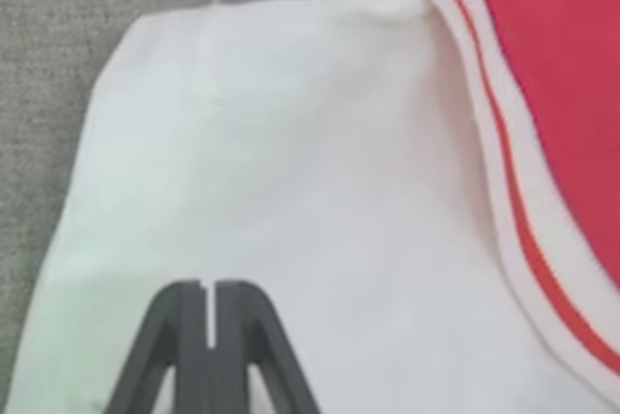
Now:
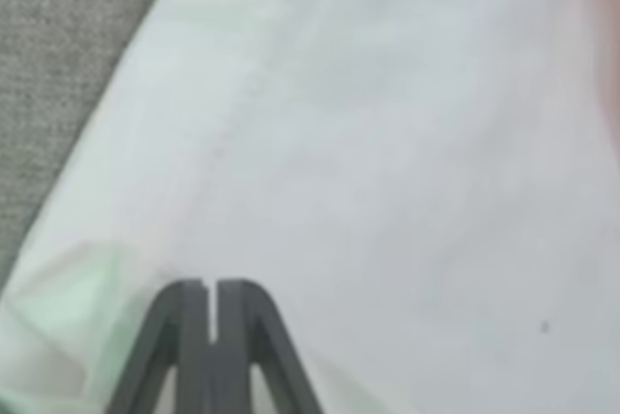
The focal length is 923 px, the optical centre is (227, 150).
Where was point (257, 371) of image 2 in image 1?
on the gripper
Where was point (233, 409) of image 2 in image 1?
on the gripper
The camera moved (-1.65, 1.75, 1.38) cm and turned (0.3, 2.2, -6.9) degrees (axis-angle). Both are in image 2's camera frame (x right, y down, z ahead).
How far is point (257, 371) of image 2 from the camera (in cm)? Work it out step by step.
Same point in image 1: it moves with the camera, so can't triangulate
Estimated depth ≈ 8.8 cm
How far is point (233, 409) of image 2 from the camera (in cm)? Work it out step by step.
Same point in image 1: it moves with the camera, so can't triangulate
Estimated depth ≈ 7.8 cm
